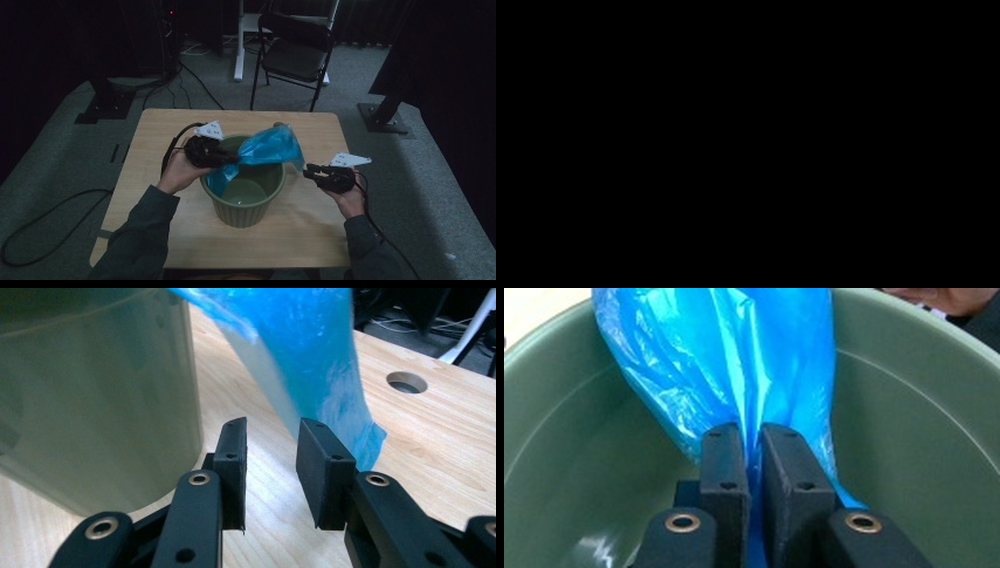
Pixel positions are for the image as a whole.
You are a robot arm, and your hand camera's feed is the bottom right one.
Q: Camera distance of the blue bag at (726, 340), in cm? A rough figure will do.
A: 13 cm
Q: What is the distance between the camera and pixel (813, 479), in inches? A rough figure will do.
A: 3 in
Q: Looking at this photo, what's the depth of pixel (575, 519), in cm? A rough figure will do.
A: 18 cm
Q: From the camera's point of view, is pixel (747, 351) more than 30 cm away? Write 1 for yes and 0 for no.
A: 0
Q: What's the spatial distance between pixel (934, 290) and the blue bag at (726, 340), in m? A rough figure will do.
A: 0.27 m
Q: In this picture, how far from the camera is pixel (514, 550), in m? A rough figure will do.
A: 0.14 m
